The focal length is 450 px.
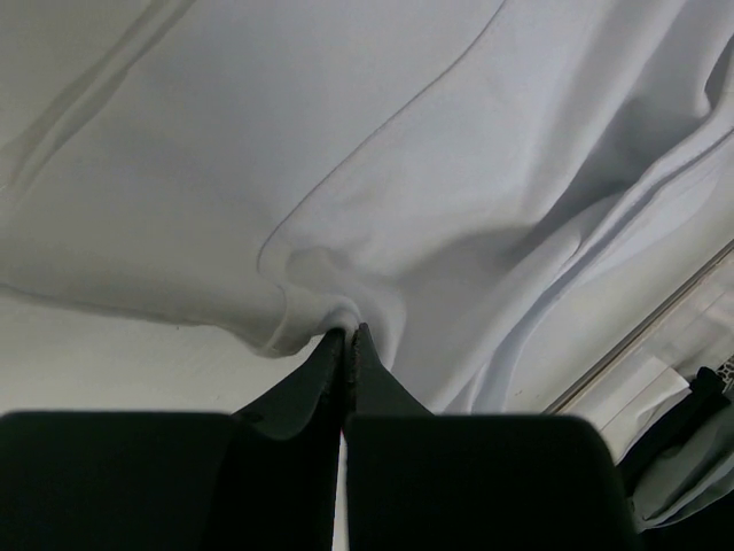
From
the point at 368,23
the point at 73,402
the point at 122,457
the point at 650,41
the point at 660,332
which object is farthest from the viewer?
the point at 660,332

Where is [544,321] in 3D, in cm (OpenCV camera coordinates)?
(12.5, 3.0, 31.6)

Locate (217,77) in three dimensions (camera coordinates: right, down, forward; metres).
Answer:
(-0.040, -0.054, 0.119)

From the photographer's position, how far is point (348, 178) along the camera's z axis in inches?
6.33

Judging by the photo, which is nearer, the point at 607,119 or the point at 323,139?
the point at 323,139

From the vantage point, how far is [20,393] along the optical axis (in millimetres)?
144

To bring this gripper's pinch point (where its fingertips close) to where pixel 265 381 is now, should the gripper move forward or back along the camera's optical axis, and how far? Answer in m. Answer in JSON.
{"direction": "forward", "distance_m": 0.052}

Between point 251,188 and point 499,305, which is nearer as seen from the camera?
point 251,188

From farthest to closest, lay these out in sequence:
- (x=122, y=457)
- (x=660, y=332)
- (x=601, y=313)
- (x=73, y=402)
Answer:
(x=660, y=332)
(x=601, y=313)
(x=73, y=402)
(x=122, y=457)

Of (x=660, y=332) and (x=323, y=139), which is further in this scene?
(x=660, y=332)

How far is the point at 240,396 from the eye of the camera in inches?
7.84

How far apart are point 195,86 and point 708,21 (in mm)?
216

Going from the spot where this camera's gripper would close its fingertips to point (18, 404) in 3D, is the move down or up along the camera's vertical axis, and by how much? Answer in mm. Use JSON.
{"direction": "down", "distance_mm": 24}

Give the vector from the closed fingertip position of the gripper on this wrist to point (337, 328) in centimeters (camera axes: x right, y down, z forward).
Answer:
(-0.3, -0.2, -1.1)

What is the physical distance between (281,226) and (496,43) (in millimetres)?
100

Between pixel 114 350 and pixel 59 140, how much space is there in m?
0.07

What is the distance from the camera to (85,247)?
0.418 ft

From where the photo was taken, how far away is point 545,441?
3.3cm

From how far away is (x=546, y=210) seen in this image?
0.22 metres

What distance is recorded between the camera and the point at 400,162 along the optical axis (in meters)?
0.17

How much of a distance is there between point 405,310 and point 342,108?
104 mm

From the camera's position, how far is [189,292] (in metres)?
0.15

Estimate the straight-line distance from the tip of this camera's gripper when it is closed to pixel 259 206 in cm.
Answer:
5.1

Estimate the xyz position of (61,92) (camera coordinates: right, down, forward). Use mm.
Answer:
(-72, -44, 105)

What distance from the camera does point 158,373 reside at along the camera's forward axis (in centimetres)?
16.8

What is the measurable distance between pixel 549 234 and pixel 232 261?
164 millimetres
